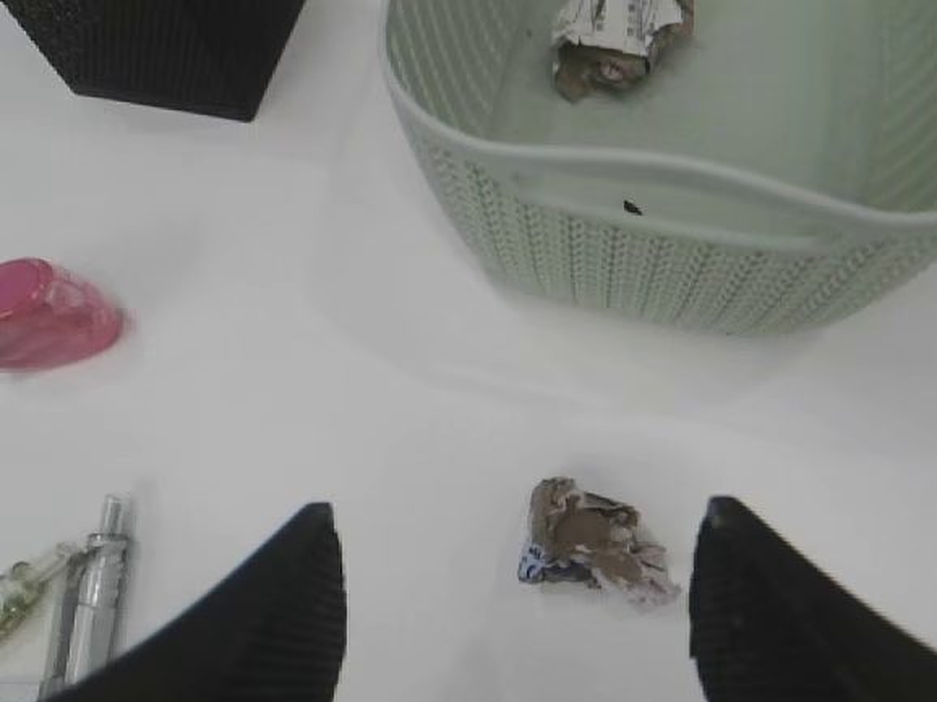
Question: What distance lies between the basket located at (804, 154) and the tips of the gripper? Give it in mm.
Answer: 203

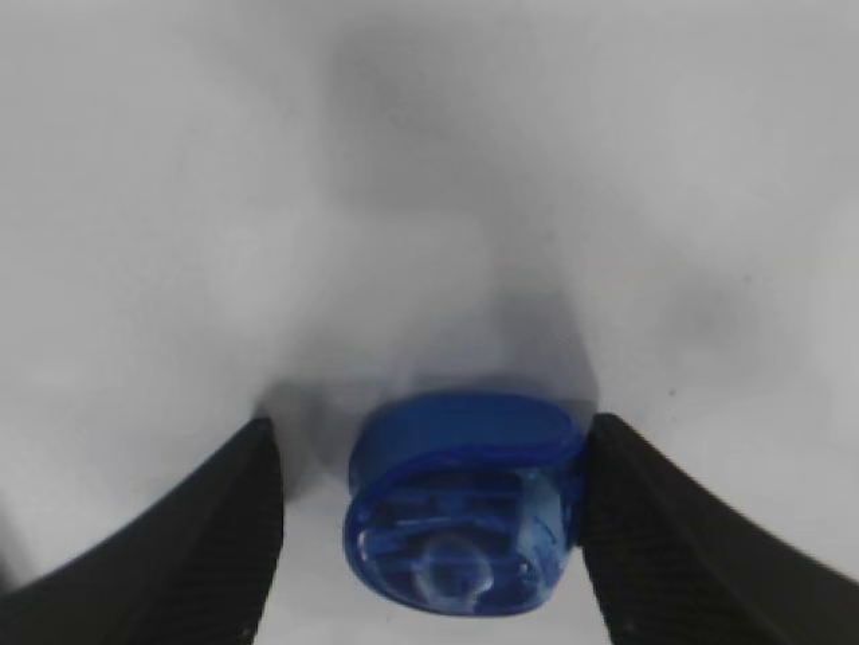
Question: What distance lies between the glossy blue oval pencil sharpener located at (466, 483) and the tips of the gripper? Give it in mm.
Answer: 20

